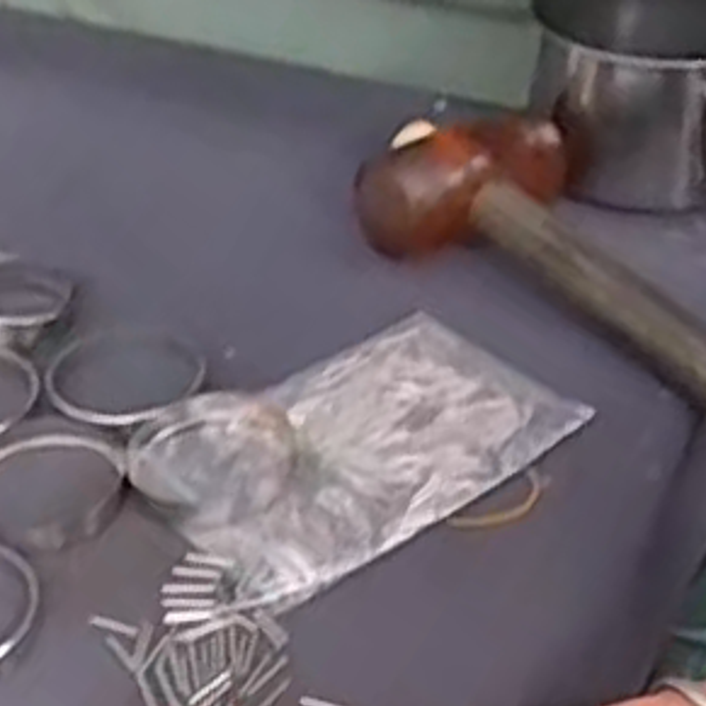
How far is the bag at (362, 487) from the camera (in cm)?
61.2
